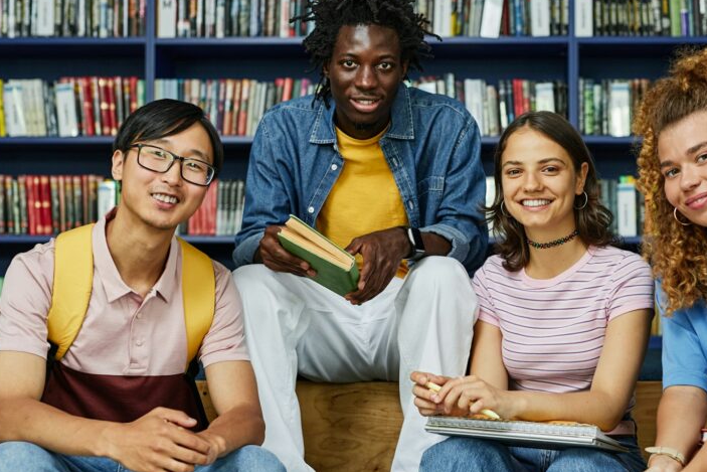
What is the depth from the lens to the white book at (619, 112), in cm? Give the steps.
Edges: (619, 81), (619, 137)
Physical span across the view ~ 22.7 cm
Span in the image = 137 - 81 = 56 px
Focal length ~ 960 px
Distance = focal length * physical span / span in the image = 960 * 22.7 / 56 = 389.1 cm
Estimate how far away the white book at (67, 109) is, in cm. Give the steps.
Edges: (63, 81), (68, 137)
Physical span across the view ~ 22.7 cm
Span in the image = sqrt((68 - 63)**2 + (137 - 81)**2) = 56 px
Distance = focal length * physical span / span in the image = 960 * 22.7 / 56 = 389.1 cm
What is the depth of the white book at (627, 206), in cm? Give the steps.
Edges: (626, 175), (626, 237)
Physical span across the view ~ 25.2 cm
Span in the image = 237 - 175 = 62 px
Distance = focal length * physical span / span in the image = 960 * 25.2 / 62 = 390.2 cm
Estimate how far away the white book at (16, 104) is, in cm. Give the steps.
Edges: (11, 80), (17, 136)
Physical span across the view ~ 23.2 cm
Span in the image = sqrt((17 - 11)**2 + (136 - 80)**2) = 56 px
Distance = focal length * physical span / span in the image = 960 * 23.2 / 56 = 397.7 cm
